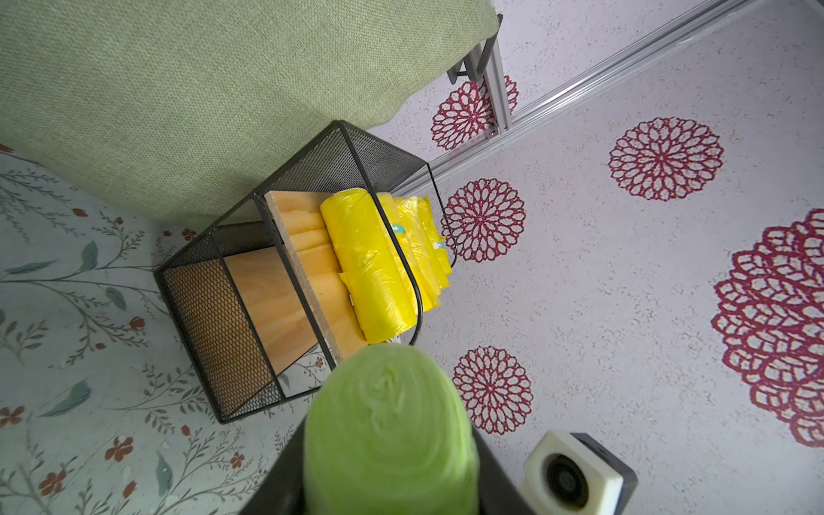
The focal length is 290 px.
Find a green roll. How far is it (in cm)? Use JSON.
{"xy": [373, 464], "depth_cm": 6.2}
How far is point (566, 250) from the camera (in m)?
0.627
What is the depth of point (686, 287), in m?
0.524
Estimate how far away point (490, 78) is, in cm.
56.9
